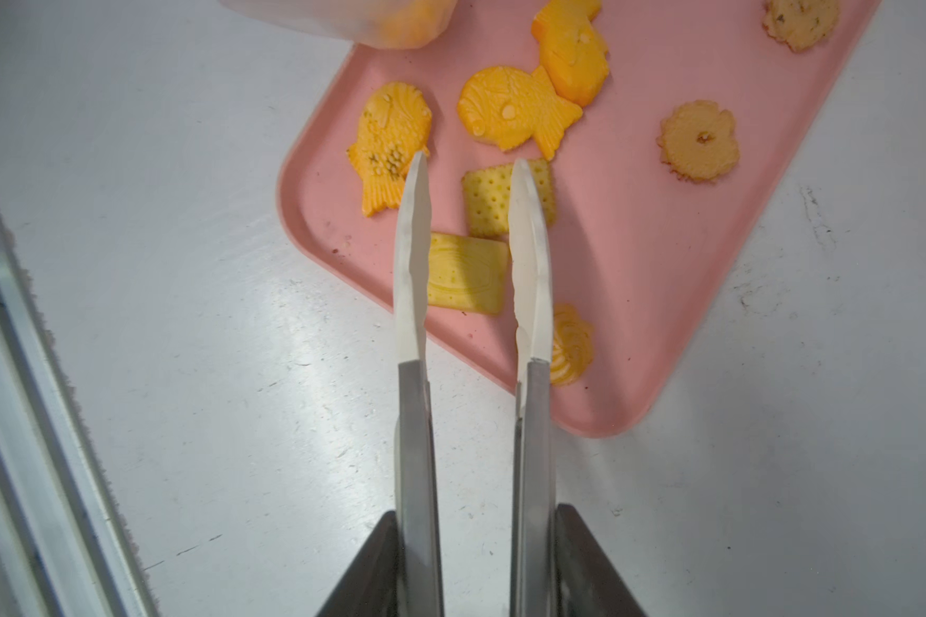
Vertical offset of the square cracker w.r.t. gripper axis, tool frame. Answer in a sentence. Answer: You need 6.1 cm up.
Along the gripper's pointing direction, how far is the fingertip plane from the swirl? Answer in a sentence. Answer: The swirl is 9.9 cm ahead.
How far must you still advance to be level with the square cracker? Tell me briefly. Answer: 13.1 cm or so.
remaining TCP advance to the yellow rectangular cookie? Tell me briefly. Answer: Around 11.1 cm forward.
